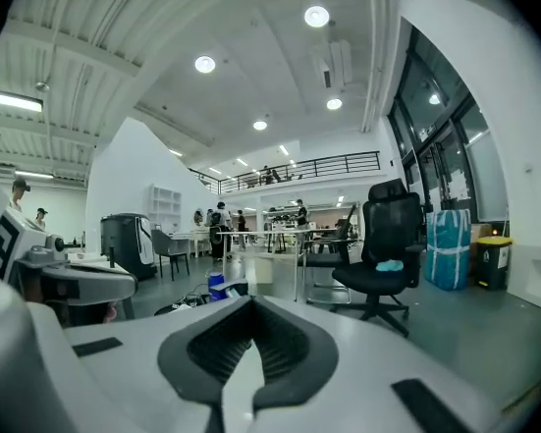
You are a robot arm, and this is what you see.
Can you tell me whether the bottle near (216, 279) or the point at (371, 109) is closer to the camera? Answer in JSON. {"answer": "bottle near (216, 279)"}
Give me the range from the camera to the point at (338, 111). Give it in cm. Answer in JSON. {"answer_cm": 466.1}
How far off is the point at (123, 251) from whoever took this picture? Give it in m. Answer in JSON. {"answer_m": 1.429}
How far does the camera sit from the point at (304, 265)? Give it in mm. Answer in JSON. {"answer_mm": 1371}
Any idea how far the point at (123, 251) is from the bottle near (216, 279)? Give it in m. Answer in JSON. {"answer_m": 2.176}
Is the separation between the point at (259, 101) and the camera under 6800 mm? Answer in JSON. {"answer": true}
